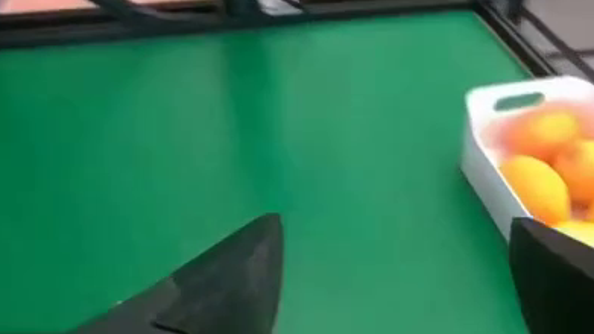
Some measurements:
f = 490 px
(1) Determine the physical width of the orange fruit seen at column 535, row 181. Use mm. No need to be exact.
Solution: My estimate is 38 millimetres.
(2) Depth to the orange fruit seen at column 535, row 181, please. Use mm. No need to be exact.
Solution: Maybe 420 millimetres.
